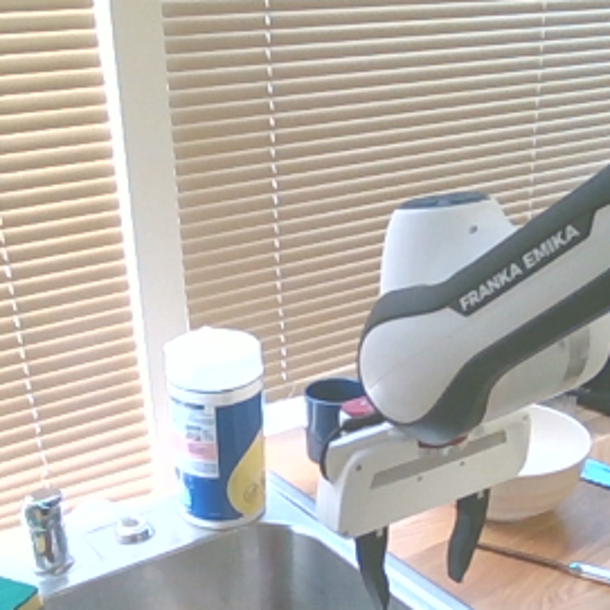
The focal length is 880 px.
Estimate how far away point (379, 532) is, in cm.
71.8
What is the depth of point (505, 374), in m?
0.504
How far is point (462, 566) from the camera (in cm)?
78.7
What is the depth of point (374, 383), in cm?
55.5
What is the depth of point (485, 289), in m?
0.486
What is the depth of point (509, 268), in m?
0.472
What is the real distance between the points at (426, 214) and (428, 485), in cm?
22.3
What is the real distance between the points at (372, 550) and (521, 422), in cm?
16.4
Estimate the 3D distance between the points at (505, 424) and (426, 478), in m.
0.080
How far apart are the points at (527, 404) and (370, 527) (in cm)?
18.6
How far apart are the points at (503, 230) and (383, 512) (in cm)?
23.6
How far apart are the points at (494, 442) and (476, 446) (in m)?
0.020
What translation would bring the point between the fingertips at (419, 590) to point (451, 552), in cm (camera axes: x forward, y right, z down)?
1.3, 3.1, -3.2
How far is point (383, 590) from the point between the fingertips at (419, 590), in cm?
5.5
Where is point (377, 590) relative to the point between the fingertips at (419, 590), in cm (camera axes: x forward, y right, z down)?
-3.6, -4.3, -0.8
